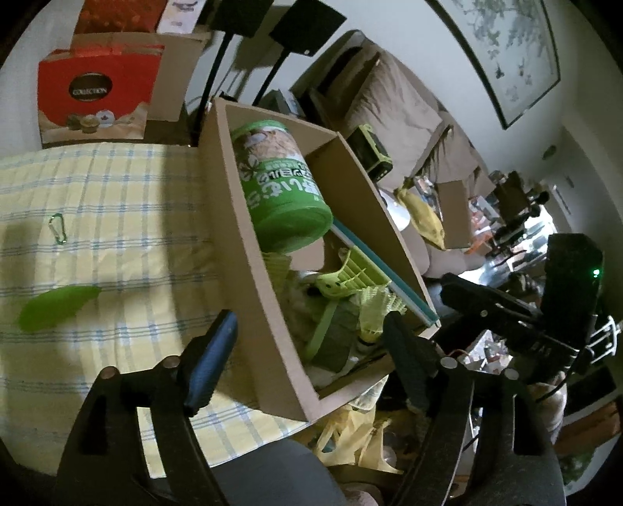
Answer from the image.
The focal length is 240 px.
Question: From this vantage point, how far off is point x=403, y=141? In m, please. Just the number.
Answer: 0.924

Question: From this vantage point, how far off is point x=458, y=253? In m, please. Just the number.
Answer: 1.269

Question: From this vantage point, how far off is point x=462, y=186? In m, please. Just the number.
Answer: 1.006

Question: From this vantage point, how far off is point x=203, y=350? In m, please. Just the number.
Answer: 0.083

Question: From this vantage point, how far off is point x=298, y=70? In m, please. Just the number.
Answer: 0.844

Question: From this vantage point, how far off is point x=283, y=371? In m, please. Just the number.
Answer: 0.149

